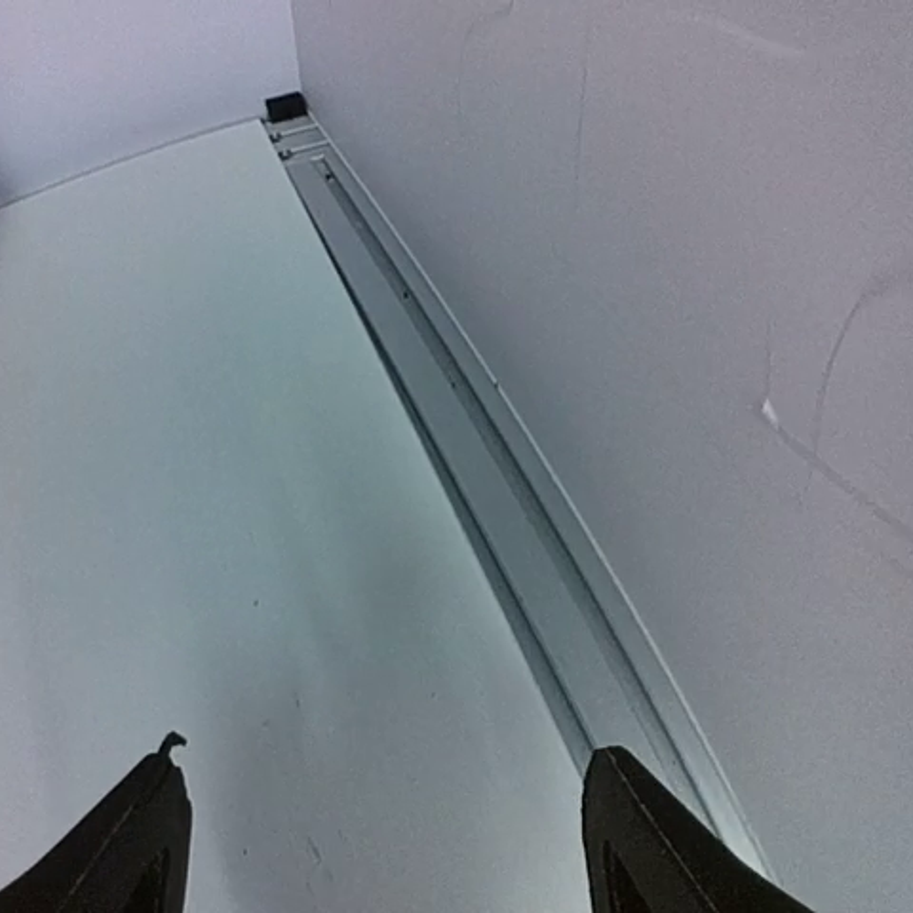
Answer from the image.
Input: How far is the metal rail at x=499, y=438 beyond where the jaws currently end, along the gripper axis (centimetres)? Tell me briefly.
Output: Roughly 20.0 cm.
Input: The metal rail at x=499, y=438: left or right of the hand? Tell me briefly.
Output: Right, judging by the image.
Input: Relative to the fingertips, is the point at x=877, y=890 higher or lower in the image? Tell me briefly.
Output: The point at x=877, y=890 is lower in the image.
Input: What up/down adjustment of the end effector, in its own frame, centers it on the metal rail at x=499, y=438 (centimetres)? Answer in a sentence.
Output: Move 3.2 cm down.
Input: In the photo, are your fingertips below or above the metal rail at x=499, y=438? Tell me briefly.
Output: The fingertips appear below the metal rail at x=499, y=438 in the photo.
